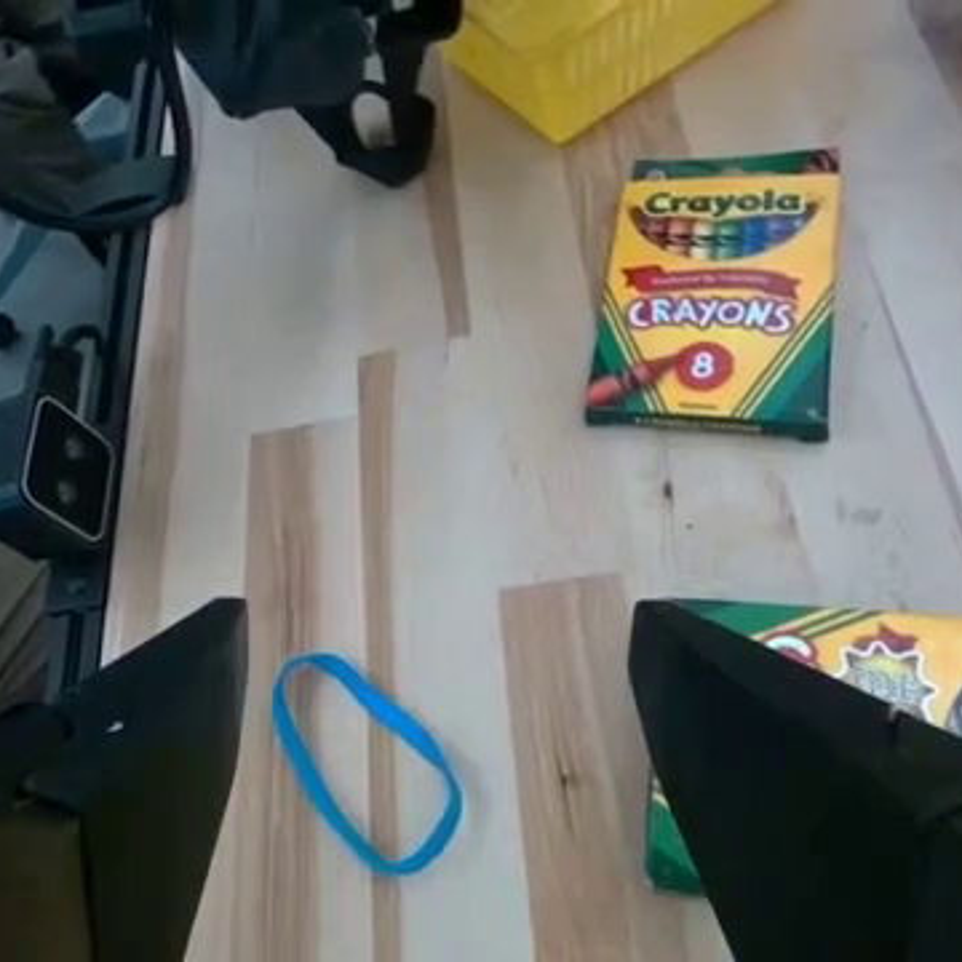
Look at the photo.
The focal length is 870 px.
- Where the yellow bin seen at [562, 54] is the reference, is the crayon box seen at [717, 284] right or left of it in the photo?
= right
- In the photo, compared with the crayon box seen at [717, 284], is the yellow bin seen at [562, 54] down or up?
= up
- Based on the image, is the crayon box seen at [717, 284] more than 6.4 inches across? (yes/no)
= No
